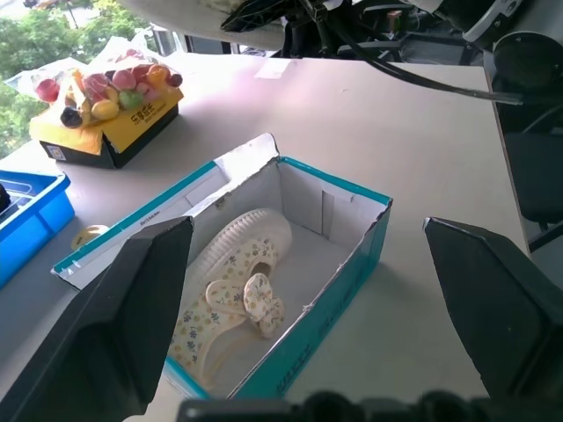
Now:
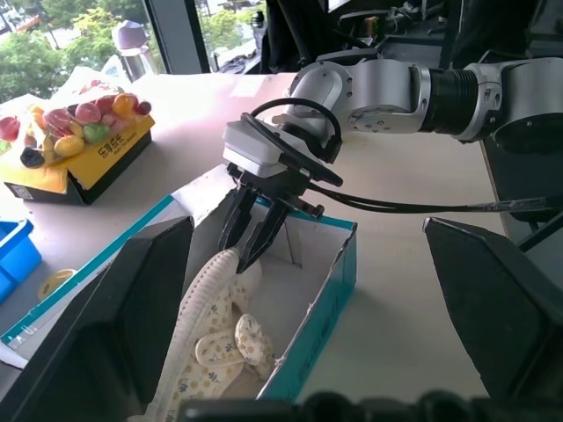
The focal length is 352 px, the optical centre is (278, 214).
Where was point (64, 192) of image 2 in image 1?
[98, 153]
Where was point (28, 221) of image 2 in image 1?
[66, 177]
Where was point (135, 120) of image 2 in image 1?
[167, 91]
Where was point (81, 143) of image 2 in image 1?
[116, 108]
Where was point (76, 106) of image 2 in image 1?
[113, 72]
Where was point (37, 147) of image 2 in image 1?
[76, 108]
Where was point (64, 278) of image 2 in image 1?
[95, 233]
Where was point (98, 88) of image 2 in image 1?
[134, 57]
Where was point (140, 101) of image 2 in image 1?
[172, 73]
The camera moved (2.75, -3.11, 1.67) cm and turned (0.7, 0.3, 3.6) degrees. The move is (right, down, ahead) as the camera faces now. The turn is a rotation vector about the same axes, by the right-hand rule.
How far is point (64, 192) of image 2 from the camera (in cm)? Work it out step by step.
Match in image 1: (98, 153)
Lens distortion: small
Corrected for the turn = (98, 153) rotated by (-0.7, -0.3, -3.6) degrees = (93, 169)
Parallax in x = 93 - 64 = 29 px
Pixels from centre = 93 - 278 = -185 px
Depth = (focal length * move right - pixels from centre * move ahead) / parallax = (352 * 2.75 - (-185) * 1.67) / 29 = (968 - (-308.95)) / 29 = 1276.95 / 29 = 44.0 cm
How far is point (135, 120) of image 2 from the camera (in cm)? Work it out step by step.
Match in image 1: (167, 91)
Lens distortion: small
Corrected for the turn = (167, 91) rotated by (-0.7, -0.3, -3.6) degrees = (158, 103)
Parallax in x = 158 - 135 = 23 px
Pixels from centre = 158 - 278 = -120 px
Depth = (focal length * move right - pixels from centre * move ahead) / parallax = (352 * 2.75 - (-120) * 1.67) / 23 = (968 - (-200.4)) / 23 = 1168.4 / 23 = 50.8 cm
